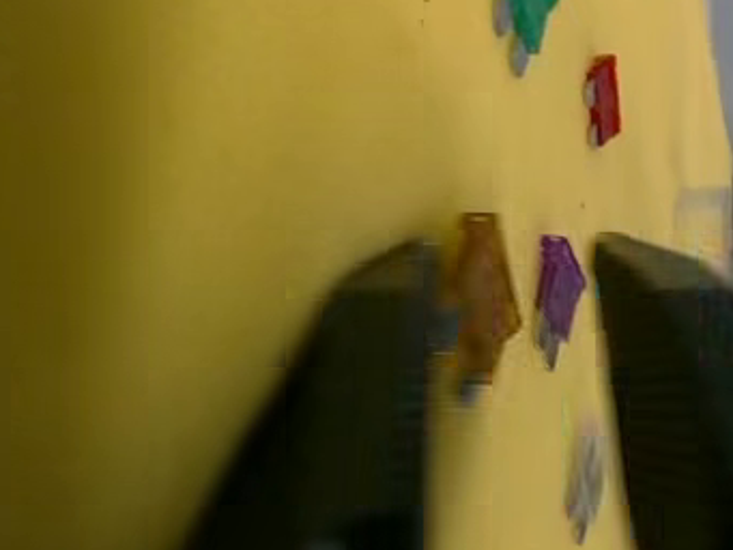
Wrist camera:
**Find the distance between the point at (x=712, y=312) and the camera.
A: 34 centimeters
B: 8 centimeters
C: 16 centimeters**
B

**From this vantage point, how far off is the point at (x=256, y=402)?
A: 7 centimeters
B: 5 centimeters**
A

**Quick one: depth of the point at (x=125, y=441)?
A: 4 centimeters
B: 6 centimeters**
B

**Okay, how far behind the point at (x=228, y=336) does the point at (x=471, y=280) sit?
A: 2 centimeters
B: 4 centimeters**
B

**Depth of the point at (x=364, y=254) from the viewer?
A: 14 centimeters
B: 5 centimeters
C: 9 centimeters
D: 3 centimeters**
C

